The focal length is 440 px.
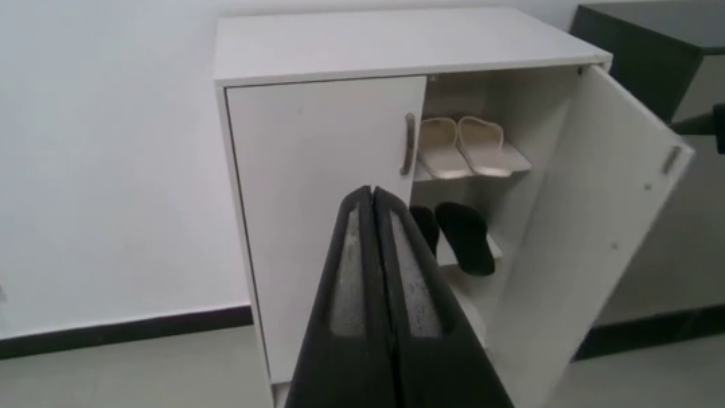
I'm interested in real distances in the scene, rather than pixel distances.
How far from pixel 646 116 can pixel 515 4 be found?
1.301ft

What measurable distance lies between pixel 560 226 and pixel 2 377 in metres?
1.284

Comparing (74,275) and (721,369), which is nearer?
(74,275)

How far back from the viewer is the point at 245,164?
0.559m

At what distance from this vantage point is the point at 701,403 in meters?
1.194

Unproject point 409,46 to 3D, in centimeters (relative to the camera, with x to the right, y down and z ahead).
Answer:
(6.2, -20.9, 60.5)

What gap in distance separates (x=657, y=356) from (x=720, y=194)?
23.13 inches

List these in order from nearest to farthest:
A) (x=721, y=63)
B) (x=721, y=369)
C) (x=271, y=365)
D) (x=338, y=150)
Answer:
(x=338, y=150) < (x=721, y=63) < (x=271, y=365) < (x=721, y=369)

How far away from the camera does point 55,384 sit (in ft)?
3.313

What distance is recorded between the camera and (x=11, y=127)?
2.434 ft

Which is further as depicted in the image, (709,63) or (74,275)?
(74,275)

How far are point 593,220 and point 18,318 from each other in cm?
121.5

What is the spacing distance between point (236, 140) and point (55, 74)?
42.1cm

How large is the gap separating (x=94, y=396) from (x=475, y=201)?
999mm

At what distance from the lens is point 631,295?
1060 millimetres

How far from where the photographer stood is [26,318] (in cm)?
99.3

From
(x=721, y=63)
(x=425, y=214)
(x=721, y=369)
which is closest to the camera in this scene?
(x=721, y=63)

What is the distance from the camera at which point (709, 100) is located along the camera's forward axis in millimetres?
715

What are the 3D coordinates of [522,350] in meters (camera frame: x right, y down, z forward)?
(0.314, 0.289, 0.880)

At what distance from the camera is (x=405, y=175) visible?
645mm

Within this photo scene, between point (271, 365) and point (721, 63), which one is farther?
point (271, 365)

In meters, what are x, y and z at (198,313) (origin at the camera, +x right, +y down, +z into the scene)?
(-0.416, 0.277, 1.096)

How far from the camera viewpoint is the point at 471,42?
0.624 metres
